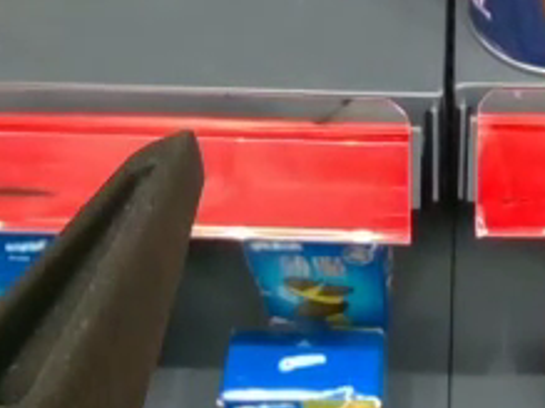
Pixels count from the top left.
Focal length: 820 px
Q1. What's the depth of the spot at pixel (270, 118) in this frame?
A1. 263 mm.

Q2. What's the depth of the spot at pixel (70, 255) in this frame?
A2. 100 mm.

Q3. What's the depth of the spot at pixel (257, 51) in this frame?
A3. 271 mm.

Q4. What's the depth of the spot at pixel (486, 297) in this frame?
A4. 678 mm.

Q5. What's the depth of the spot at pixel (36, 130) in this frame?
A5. 275 mm.

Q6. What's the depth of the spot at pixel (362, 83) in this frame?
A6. 256 mm.

